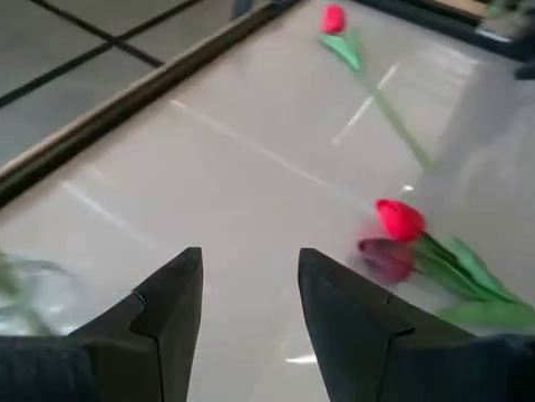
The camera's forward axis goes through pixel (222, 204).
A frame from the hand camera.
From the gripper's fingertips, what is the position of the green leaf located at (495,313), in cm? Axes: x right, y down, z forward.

[21.5, 7.1, 18.4]

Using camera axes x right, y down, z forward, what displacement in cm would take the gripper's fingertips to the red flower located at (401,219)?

[15.0, -0.6, 20.9]

